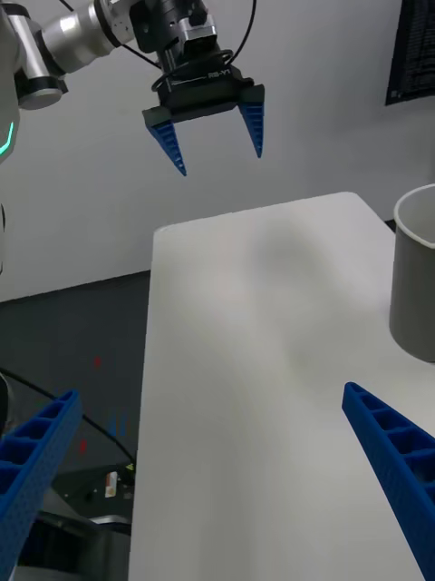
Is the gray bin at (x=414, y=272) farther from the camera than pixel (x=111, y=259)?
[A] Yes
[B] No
B
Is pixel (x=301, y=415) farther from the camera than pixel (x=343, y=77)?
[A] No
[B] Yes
A
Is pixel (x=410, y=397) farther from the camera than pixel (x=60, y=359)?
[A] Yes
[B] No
B
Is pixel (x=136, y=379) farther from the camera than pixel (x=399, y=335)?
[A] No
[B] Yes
B
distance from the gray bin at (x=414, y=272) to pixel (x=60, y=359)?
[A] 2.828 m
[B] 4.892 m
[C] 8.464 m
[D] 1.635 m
D
